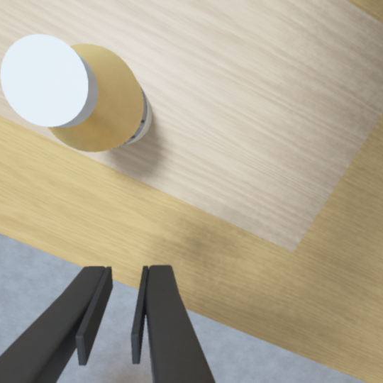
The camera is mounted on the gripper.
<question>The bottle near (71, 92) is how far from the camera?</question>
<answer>Along the camera's viewing axis, the bottle near (71, 92) is 3.3 in out.</answer>
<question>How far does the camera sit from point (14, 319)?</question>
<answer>The camera is separated from point (14, 319) by 42.9 in.</answer>
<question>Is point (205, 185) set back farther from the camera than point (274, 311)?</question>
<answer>No.</answer>
